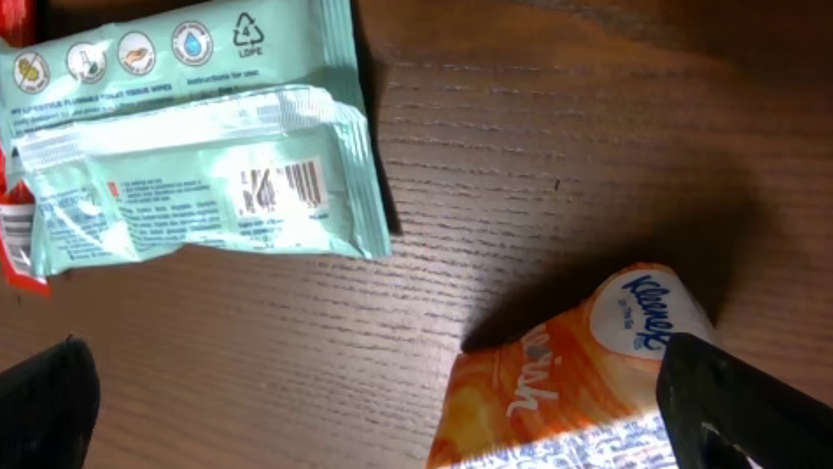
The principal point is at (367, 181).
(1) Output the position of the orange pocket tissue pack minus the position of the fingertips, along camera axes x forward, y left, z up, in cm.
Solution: (2.9, -4.0, -2.0)
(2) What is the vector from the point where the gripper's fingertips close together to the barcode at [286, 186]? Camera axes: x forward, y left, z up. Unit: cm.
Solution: (7.2, 2.4, 3.3)
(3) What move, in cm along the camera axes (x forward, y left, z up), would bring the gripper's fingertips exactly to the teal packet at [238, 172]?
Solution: (7.4, 3.8, 3.7)
